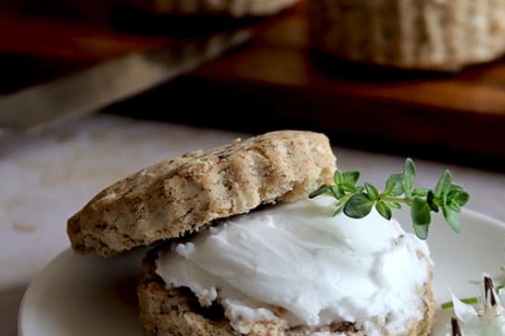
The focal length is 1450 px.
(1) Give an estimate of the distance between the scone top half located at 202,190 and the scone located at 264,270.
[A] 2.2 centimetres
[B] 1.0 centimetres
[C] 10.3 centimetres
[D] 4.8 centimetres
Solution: A
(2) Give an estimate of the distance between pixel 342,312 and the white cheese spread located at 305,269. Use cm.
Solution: 1.3 centimetres
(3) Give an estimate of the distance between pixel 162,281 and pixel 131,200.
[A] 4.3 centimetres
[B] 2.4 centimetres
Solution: B
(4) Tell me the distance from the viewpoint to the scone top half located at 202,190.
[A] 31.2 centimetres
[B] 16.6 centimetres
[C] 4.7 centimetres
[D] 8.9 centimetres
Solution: A
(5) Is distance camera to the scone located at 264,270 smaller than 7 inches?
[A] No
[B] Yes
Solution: A
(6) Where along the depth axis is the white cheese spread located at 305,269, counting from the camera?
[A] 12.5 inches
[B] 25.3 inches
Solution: A
